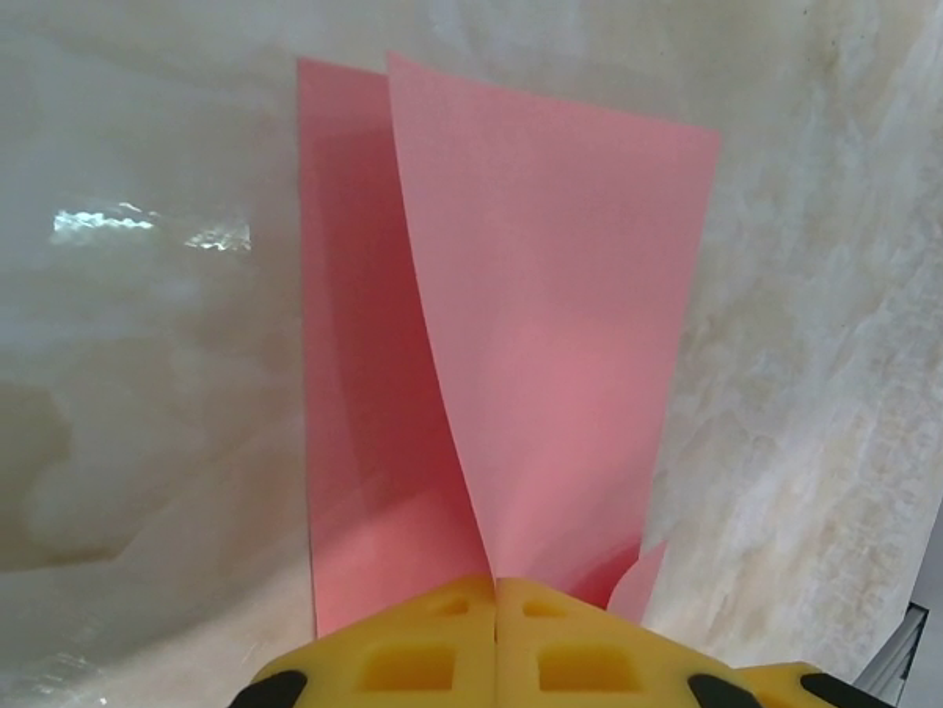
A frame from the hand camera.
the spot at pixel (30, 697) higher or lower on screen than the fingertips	lower
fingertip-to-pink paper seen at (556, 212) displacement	11 mm to the right, 49 mm up, 50 mm forward
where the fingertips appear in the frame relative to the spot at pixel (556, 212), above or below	below
